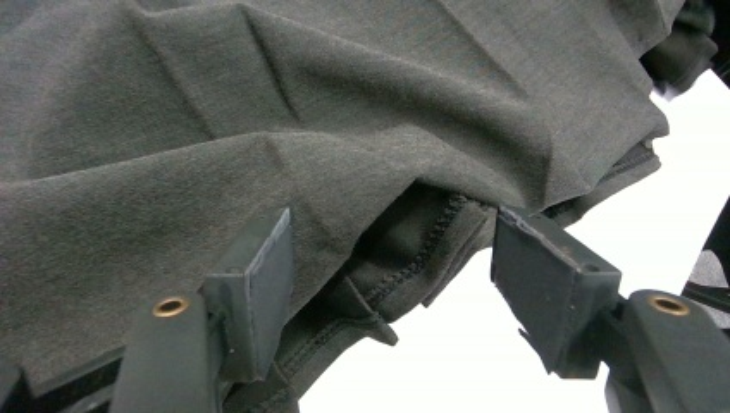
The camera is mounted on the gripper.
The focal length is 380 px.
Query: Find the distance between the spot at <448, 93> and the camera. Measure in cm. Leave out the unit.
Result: 17.3
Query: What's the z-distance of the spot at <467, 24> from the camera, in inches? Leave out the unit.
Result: 8.0
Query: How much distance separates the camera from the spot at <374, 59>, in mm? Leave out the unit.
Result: 168
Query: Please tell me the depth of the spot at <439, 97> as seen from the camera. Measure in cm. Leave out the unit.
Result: 17.3
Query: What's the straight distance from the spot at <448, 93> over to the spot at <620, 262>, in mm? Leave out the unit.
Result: 182
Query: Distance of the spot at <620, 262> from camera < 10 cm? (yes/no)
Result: no
